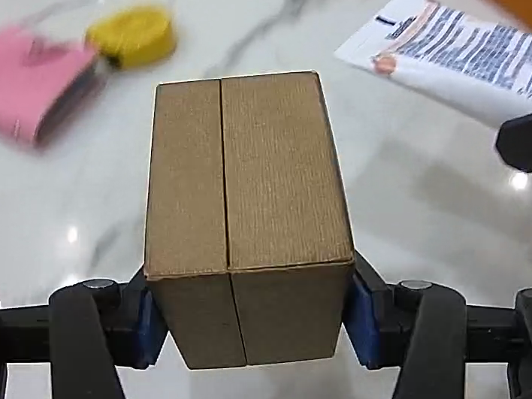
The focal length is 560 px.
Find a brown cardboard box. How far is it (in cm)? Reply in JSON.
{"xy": [249, 229], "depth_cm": 11.3}
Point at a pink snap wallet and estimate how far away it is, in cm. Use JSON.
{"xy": [15, 87], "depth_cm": 32.5}
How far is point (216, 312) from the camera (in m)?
0.120
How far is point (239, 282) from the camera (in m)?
0.110
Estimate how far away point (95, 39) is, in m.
0.354
